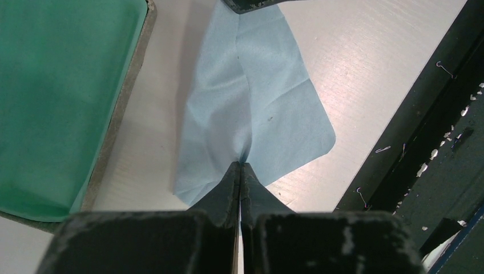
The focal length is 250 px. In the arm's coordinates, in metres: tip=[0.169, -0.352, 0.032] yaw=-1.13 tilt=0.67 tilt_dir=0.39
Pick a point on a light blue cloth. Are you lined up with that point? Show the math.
Light blue cloth: pixel (256, 122)
Spot straight below the gripper: (239, 157)
Gap right in the picture: about 0.012 m
Gap up in the picture: about 0.025 m
Picture right, in the arm's axes = (cos(yaw), sin(yaw)) = (cos(-1.13), sin(-1.13)) = (0.427, -0.904)
Picture up, in the arm's axes = (-sin(yaw), cos(yaw)) = (0.904, 0.427)
Move = gap right * picture right + gap up * picture up = 0.012 * (0.427, -0.904) + 0.025 * (0.904, 0.427) = (0.028, 0.000) m
Goal = tip + move = (0.169, -0.352) + (0.028, 0.000) = (0.197, -0.352) m
Length of the move = sqrt(0.028^2 + 0.000^2) = 0.028 m
Lined up (within 0.02 m)? 0.028 >= 0.02, so no
